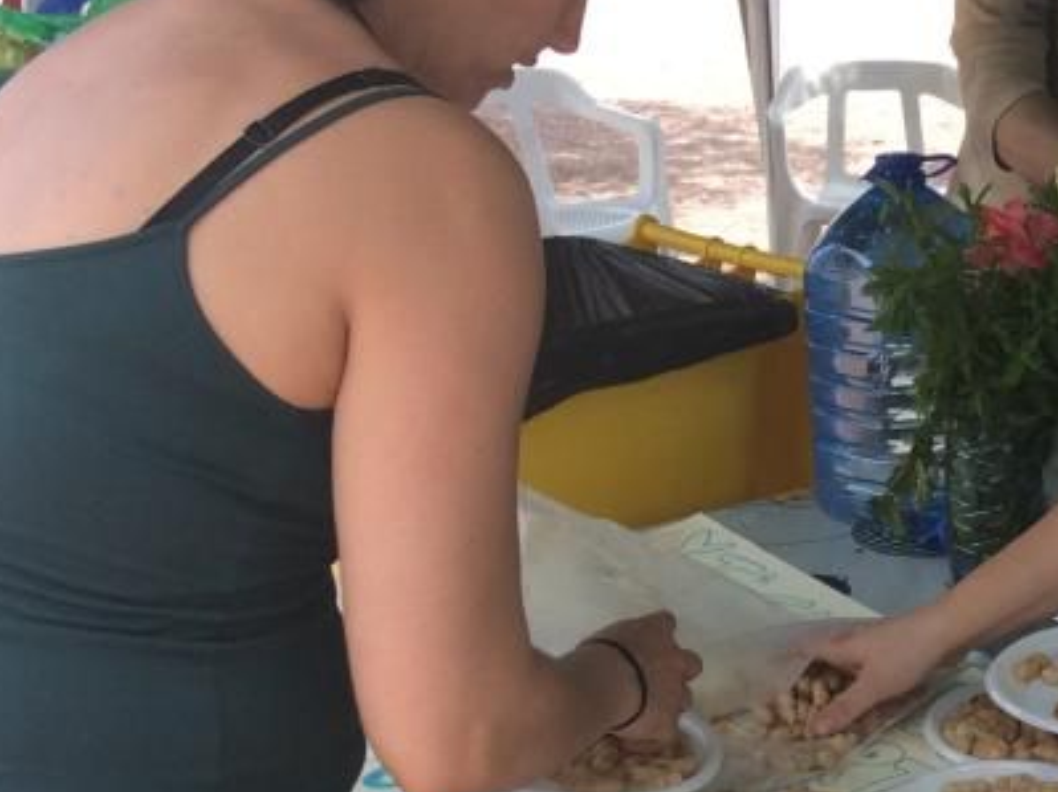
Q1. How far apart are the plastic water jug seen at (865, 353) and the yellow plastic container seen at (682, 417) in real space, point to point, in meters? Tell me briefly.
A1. ~0.23 m

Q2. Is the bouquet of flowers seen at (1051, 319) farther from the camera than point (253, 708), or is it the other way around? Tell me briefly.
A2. Probably the bouquet of flowers seen at (1051, 319).

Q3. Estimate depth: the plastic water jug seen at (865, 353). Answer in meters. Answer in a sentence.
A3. It's 2.68 m away.

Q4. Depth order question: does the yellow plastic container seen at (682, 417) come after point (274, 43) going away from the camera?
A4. yes

